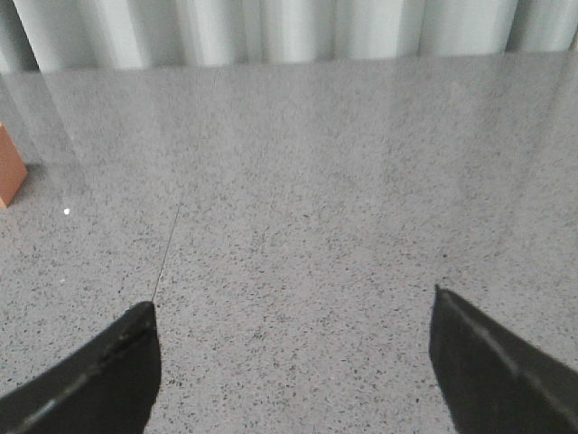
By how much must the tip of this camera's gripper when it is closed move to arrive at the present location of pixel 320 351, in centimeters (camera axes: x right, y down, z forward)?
(2.0, 6.8, 19.1)

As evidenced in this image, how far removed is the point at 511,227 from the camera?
39.3 centimetres

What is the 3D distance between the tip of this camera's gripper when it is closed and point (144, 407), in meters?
0.041

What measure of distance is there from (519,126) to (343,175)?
230 mm

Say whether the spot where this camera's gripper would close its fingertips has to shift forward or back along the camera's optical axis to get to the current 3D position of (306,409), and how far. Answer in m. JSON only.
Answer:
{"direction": "forward", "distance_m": 0.161}

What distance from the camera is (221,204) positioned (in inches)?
17.03

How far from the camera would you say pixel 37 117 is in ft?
1.907

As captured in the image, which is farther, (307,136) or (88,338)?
(307,136)

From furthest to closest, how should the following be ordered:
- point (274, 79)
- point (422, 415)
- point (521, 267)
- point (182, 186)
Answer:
point (274, 79), point (182, 186), point (521, 267), point (422, 415)

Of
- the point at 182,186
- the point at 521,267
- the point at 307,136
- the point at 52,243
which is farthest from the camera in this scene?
the point at 307,136

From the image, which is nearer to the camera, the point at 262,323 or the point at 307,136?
the point at 262,323

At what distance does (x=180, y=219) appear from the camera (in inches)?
16.47

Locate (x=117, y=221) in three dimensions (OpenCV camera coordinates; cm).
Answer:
(-15.8, 1.4, 41.9)

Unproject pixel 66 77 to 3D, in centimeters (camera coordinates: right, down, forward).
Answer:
(-33.0, -19.4, 67.4)

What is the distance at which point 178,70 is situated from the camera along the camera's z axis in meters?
0.683

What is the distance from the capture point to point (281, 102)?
592 millimetres

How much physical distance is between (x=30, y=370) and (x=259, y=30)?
1.804 feet

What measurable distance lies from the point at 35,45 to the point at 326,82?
44.3 centimetres

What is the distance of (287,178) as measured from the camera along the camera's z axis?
46.2cm

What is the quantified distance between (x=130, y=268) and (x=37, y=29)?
485 mm

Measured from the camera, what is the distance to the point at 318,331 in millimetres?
320

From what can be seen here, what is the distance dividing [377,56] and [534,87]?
22.6 cm

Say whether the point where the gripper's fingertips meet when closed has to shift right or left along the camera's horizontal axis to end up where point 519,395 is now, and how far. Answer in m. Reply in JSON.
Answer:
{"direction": "right", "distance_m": 0.036}

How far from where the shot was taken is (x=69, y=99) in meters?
0.621

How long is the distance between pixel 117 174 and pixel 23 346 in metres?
0.209

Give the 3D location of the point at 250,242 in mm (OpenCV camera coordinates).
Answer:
(-31, 32, 391)
